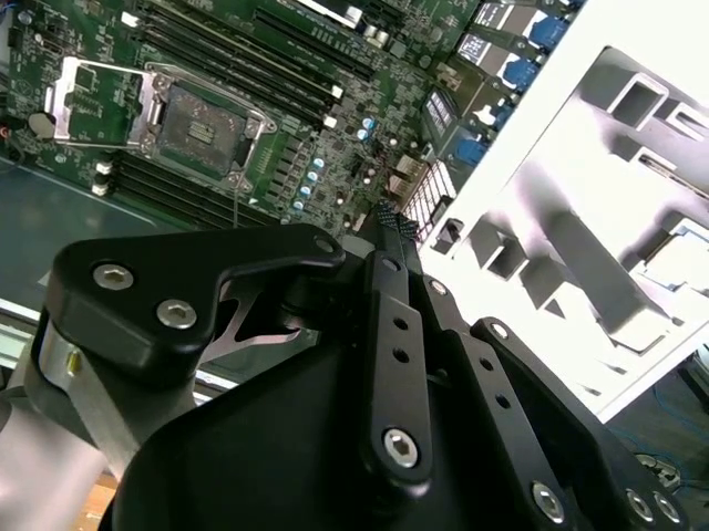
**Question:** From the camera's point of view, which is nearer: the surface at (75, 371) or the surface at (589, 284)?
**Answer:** the surface at (75, 371)

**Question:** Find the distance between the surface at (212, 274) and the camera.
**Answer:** 8.4 cm

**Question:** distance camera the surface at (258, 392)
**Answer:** 7.1 cm

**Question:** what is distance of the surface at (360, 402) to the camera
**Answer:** 7.0 cm

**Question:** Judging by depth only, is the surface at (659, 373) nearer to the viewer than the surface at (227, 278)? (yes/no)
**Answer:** no

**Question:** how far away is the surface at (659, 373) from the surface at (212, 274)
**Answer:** 56.1 cm

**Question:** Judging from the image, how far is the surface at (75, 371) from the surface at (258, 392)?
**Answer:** 3.2 cm

